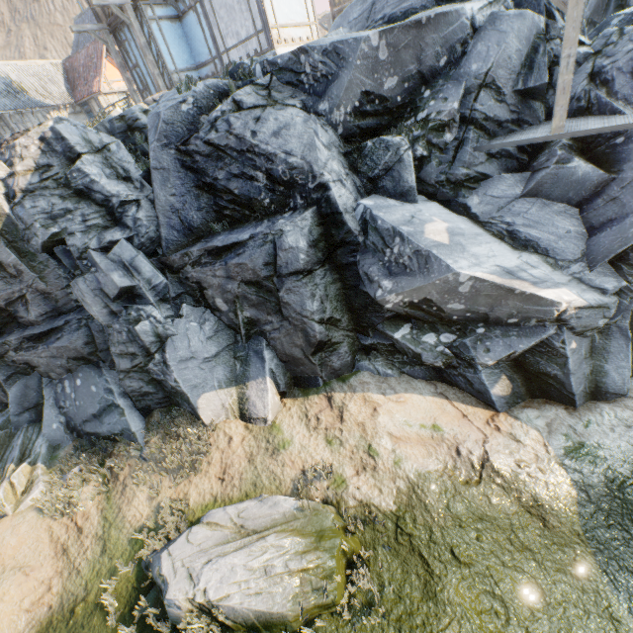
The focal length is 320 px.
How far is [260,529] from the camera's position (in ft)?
21.5

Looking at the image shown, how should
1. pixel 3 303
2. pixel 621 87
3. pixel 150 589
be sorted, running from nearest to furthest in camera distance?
pixel 150 589
pixel 621 87
pixel 3 303

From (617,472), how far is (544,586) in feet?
9.94

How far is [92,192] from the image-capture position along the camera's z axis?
8.34m

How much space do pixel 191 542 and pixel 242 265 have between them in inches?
244

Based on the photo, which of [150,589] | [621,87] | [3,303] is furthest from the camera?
[3,303]

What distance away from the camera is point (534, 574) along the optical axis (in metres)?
5.74

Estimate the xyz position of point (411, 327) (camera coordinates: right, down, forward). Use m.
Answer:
(2.73, 0.32, 9.04)

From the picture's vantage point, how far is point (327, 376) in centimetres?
904

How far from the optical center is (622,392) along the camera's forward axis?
8.59m

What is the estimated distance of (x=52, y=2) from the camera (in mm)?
73688

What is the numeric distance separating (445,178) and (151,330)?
30.2ft

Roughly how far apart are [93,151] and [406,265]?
9078 mm

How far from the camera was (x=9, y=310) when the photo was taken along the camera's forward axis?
900cm

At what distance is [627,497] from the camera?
640cm

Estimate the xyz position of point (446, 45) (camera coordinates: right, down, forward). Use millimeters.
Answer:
(3251, -6785, 7910)

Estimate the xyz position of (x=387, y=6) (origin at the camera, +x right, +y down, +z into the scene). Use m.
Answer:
(2.04, -8.92, 9.11)

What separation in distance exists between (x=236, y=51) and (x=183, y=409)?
1399cm

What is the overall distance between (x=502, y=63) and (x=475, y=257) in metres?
5.01

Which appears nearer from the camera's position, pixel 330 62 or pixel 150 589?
pixel 150 589

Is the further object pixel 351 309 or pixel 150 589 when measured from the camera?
pixel 351 309

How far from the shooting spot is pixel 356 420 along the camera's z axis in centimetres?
816
